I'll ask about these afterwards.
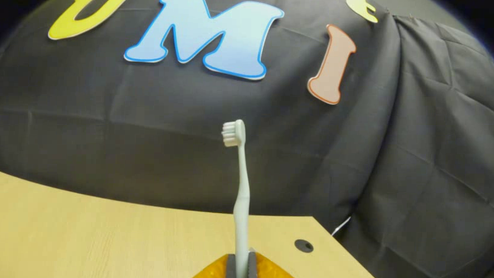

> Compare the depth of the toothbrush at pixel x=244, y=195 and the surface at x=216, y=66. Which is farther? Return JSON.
{"result": "surface at x=216, y=66"}
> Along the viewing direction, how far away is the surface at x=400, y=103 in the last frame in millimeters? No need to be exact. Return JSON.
{"result_mm": 667}
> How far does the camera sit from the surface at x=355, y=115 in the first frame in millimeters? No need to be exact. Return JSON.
{"result_mm": 654}
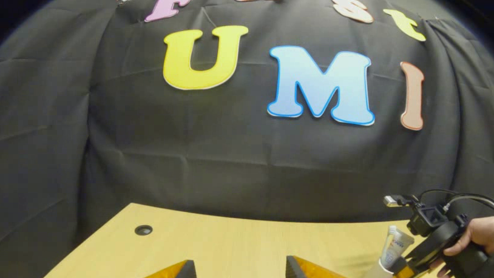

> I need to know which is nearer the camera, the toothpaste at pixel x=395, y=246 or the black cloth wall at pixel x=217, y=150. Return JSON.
{"result": "toothpaste"}
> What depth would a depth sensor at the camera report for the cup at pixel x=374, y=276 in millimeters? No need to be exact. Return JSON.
{"result_mm": 252}
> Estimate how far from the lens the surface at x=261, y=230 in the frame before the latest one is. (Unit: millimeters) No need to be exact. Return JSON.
{"result_mm": 474}
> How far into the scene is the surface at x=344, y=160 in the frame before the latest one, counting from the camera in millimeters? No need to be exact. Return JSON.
{"result_mm": 680}
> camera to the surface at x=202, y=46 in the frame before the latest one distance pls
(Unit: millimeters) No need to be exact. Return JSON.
{"result_mm": 467}
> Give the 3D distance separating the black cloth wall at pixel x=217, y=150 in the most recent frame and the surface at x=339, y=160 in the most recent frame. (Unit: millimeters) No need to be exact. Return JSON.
{"result_mm": 455}
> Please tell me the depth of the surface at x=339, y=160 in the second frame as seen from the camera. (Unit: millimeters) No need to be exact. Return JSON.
{"result_mm": 662}
